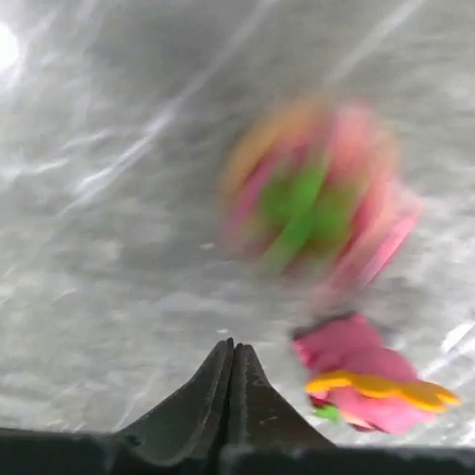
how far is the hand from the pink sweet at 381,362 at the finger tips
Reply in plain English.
The distance from the fingertips to the pink sweet at 381,362 is 0.067 m.
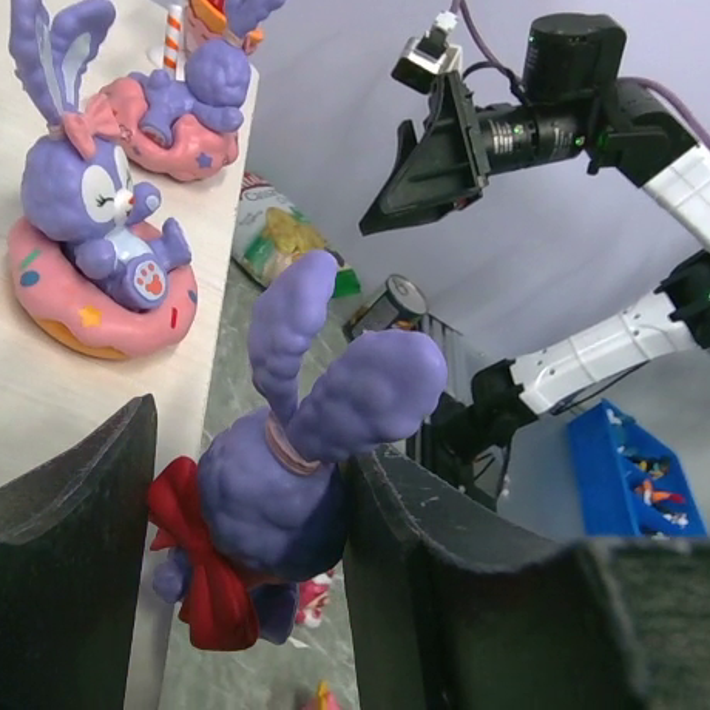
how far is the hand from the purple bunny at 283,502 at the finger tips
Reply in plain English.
The distance from the fingertips to the purple bunny at 283,502 is 0.035 m.
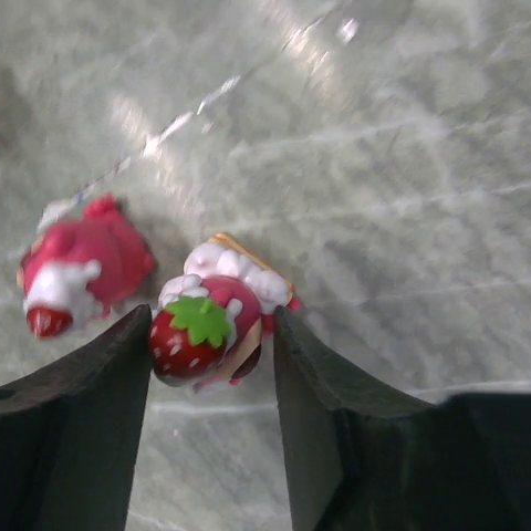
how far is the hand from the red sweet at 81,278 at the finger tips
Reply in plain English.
The distance from the fingertips to the red sweet at 81,278 is 0.045 m.
